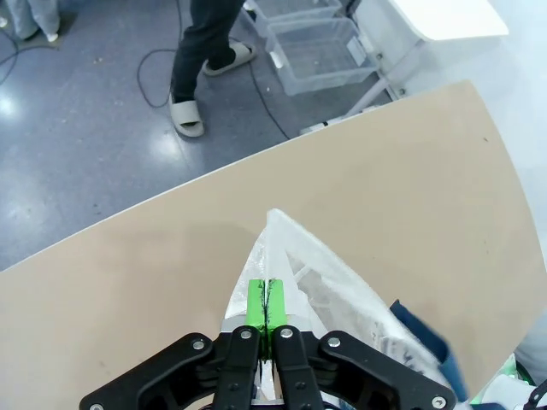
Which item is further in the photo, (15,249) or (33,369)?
(15,249)

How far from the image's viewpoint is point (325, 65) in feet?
5.035

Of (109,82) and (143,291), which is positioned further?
(109,82)

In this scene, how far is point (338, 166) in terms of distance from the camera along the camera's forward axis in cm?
43.9

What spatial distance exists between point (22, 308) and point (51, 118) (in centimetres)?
124.7

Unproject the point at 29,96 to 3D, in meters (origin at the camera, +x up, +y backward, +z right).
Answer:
(0.571, -1.141, -1.233)

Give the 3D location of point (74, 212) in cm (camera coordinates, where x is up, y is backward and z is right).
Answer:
(-1.5, -112.8, -84.1)

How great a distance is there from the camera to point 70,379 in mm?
304

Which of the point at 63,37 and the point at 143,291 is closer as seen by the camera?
the point at 143,291

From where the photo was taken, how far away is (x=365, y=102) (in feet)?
4.142

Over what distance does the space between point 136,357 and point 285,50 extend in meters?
1.547

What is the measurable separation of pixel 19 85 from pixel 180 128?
3.267 ft

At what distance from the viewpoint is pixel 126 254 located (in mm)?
352

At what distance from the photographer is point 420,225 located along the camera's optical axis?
0.458 metres

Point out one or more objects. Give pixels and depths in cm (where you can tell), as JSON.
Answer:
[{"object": "table", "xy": [385, 189], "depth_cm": 45.2}, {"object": "shopping bag", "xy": [312, 274]}]

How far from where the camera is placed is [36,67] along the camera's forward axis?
3.833 ft

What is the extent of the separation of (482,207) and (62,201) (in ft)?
4.755

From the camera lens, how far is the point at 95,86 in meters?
1.232
